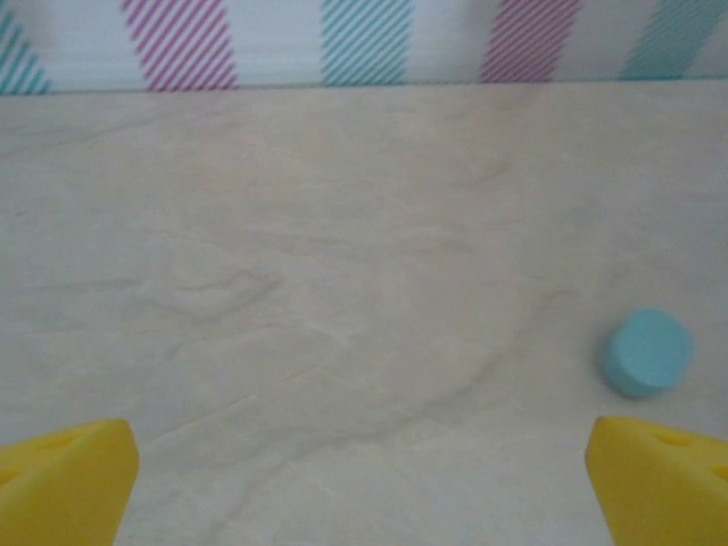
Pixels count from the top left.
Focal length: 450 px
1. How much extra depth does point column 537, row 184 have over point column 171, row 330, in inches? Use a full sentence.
The depth gap between point column 171, row 330 and the farther point column 537, row 184 is 4.1 in.
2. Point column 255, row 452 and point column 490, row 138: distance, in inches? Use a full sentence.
The actual distance between point column 255, row 452 and point column 490, row 138 is close to 13.5 in.
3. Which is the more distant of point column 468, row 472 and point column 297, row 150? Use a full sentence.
Comparing point column 297, row 150 and point column 468, row 472, the more distant object is point column 297, row 150.
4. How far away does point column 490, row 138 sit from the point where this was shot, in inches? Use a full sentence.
The estimated depth of point column 490, row 138 from the camera is 16.7 in.
